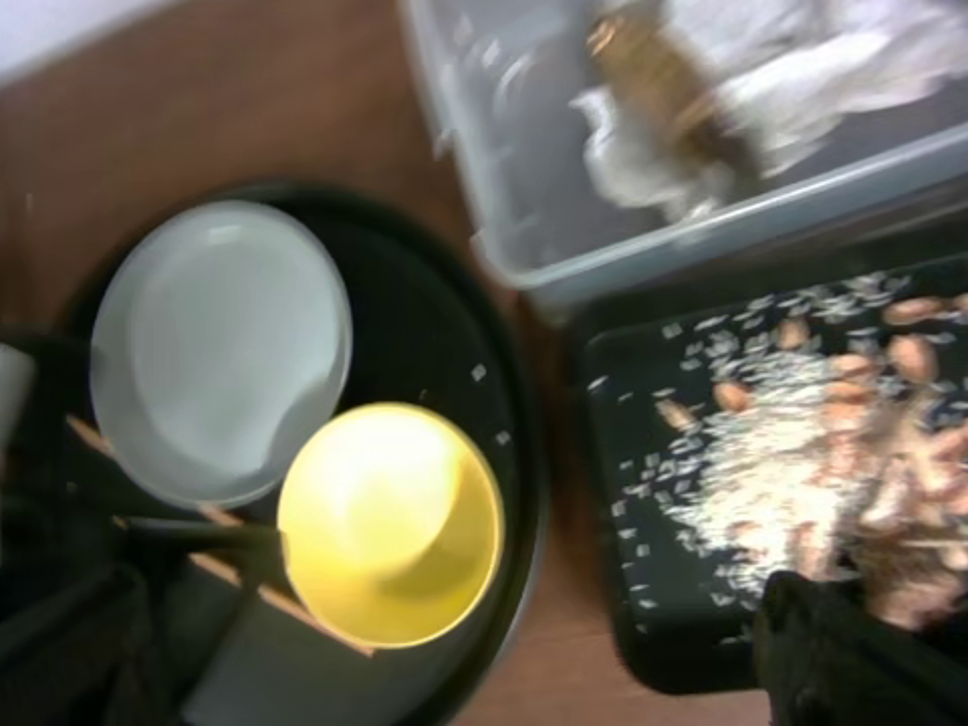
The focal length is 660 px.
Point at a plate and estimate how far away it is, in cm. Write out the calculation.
Position in the image: (222, 343)
Edge pixels: (127, 473), (307, 230)
Apparent size = √((307 − 127)² + (473 − 230)²) = 302 px
Real size ≈ 19.1 cm
Depth = focal length × real size / apparent size = 660 × 19.1 / 302 = 41.7 cm
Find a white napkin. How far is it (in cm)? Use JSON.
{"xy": [817, 83], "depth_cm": 33.1}
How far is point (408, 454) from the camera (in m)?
0.360
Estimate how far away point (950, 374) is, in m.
0.308
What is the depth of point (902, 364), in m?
0.314
